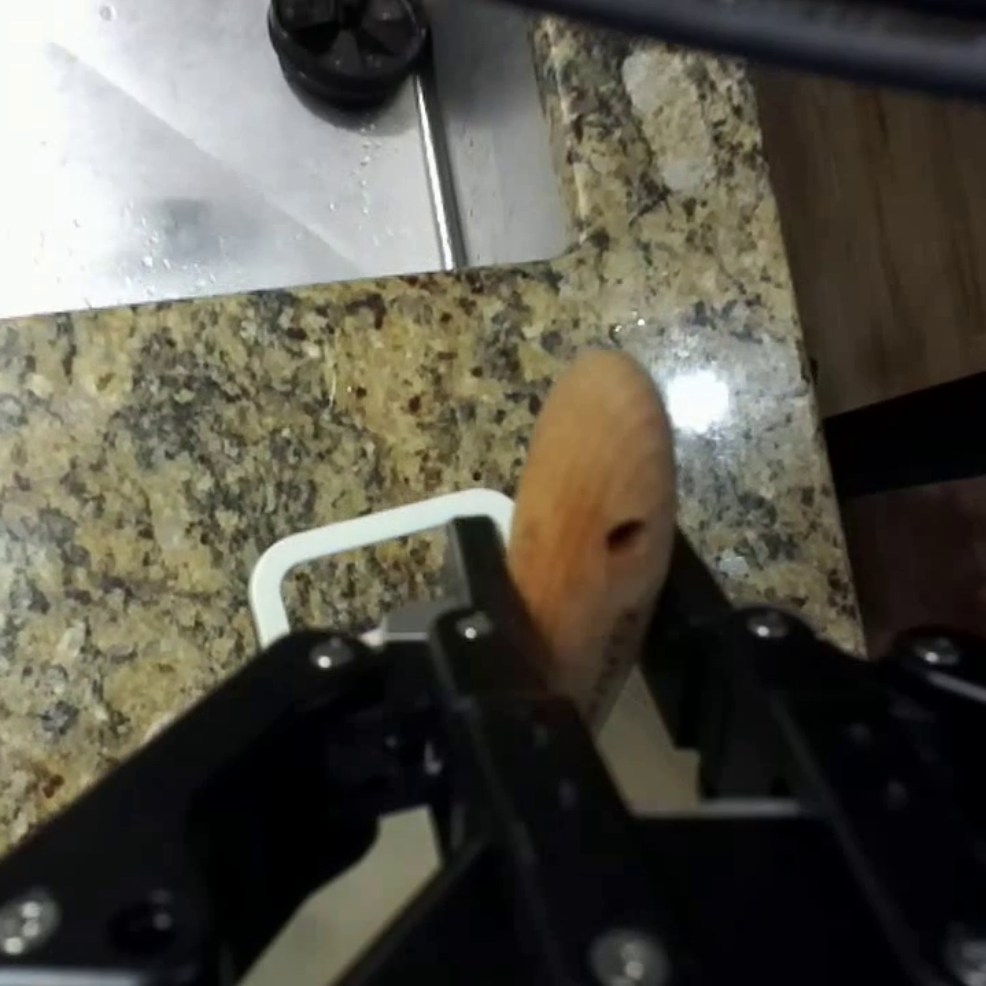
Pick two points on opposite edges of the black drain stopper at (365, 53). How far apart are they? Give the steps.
True span ≈ 7.9 cm
Endpoints: (277, 53), (424, 53)
Span in pixels = 424 − 277 = 147 px
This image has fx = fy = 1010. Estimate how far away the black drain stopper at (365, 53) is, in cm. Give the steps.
Depth = focal length × true span ÷ span in pixels = 1010 × 7.9 ÷ 147 = 54.3 cm
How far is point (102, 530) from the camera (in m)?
0.357
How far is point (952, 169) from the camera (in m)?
1.486
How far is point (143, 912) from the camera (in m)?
0.084
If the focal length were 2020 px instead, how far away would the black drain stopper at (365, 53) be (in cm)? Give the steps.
Depth = focal length × true span ÷ span in pixels = 2020 × 7.9 ÷ 147 = 108.6 cm
